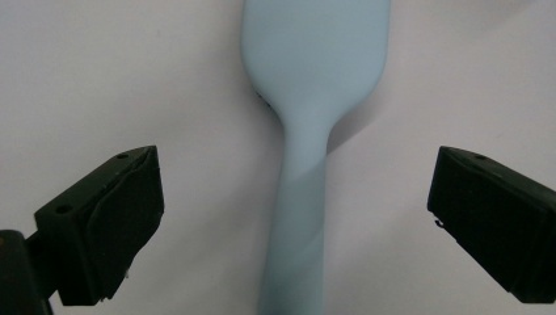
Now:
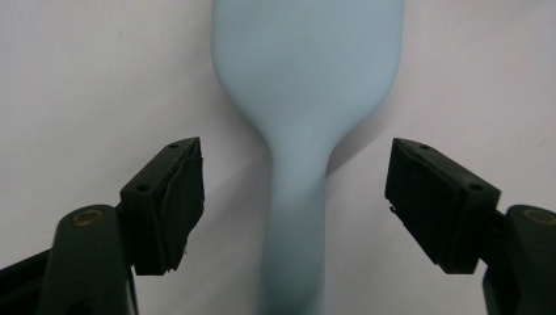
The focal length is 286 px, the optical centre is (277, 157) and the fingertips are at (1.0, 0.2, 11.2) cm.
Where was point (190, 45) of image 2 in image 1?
[218, 44]
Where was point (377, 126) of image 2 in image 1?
[367, 117]
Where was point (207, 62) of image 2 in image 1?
[231, 59]
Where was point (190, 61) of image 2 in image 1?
[217, 57]
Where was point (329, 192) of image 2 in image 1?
[327, 169]
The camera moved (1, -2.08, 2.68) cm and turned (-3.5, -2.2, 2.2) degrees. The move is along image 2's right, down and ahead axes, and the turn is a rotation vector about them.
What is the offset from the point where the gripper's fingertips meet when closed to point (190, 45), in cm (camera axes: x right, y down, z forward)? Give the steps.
Same point in image 1: (218, 44)
Lens distortion: small
Without the rotation = (218, 44) rotated by (3.5, 2.2, -2.2) degrees = (223, 26)
Parallax in x = 223 - 190 = 33 px
Pixels from centre = 223 - 277 = -54 px
Depth = (focal length * move right - pixels from centre * move ahead) / parallax = (286 * 1 - (-54) * 2.68) / 33 = (286 - (-144.72)) / 33 = 430.72 / 33 = 13.1 cm
Right of the camera = (x - centre x) * depth / focal length = (190 - 277) * 13.1 / 286 = -4.0 cm
Down from the camera = (y - centre y) * depth / focal length = (45 - 157) * 13.1 / 286 = -5.1 cm
Offset = (right, down, depth) - fingertips = (-4.0, -5.1, 13.1) - (1.0, 0.2, 11.2) = (-5.0, -5.3, 1.9) cm
Between the fingers? no
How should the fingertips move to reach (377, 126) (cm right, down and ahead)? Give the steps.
Same point in image 1: (367, 117)
Lens distortion: small
Without the rotation = (367, 117) rotated by (3.5, 2.2, -2.2) degrees = (378, 95)
Parallax in y = 95 - 126 = -31 px
Pixels from centre = 95 - 157 = -62 px
Depth = (focal length * move down - pixels from centre * move ahead) / parallax = (286 * (-2.08) - (-62) * 2.68) / (-31) = (-594.88 - (-166.16)) / (-31) = -428.72 / (-31) = 13.8 cm
Right of the camera = (x - centre x) * depth / focal length = (377 - 277) * 13.8 / 286 = 4.8 cm
Down from the camera = (y - centre y) * depth / focal length = (126 - 157) * 13.8 / 286 = -1.5 cm
Offset = (right, down, depth) - fingertips = (4.8, -1.5, 13.8) - (1.0, 0.2, 11.2) = (3.8, -1.7, 2.6) cm
Between the fingers? no
